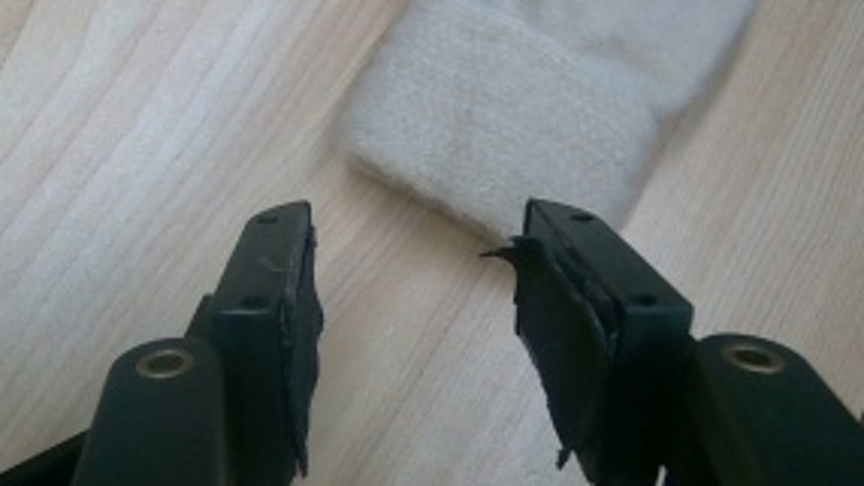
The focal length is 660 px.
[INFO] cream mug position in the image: can't see any cream mug
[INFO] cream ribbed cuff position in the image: <512, 134>
